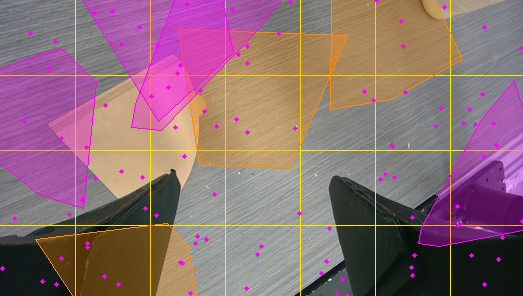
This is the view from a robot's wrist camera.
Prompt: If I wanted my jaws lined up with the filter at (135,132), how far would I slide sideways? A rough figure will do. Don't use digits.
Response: left: one hundred five millimetres

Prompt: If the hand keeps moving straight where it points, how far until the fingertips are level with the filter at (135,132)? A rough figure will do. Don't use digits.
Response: seventy-six millimetres

